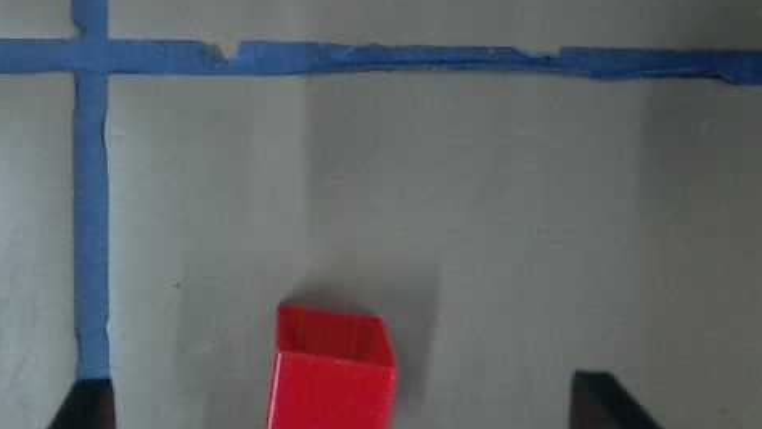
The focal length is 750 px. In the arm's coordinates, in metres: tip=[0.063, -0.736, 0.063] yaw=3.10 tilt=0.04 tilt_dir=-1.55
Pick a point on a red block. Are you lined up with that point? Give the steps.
Red block: at (331, 399)
Spot straight below the gripper: (326, 318)
Error right in the picture ≈ 0.000 m
Error up in the picture ≈ -0.014 m
Picture right, in the arm's axes = (cos(yaw), sin(yaw)) = (cos(3.10), sin(3.10)) = (-0.999, 0.042)
Picture up, in the arm's axes = (-sin(yaw), cos(yaw)) = (-0.042, -0.999)
Move = error right × picture right + error up × picture up = 0.000 × (-0.999, 0.042) + (-0.014) × (-0.042, -0.999) = (0.001, 0.014) m
New position = tip + move = (0.063, -0.736) + (0.001, 0.014) = (0.064, -0.722) m
Distance to move = √(0.001² + 0.014²) = 0.014 m
Lined up (within 0.02 m)? 0.014 < 0.02, so yes
